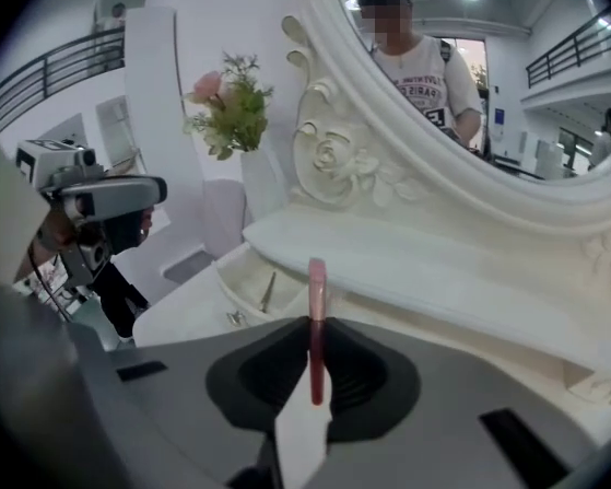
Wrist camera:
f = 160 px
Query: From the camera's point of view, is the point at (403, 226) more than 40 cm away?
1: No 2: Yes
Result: 1
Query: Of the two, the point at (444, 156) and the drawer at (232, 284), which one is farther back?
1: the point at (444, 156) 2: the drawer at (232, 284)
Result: 2
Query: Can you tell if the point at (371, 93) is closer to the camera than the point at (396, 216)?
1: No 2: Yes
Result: 2
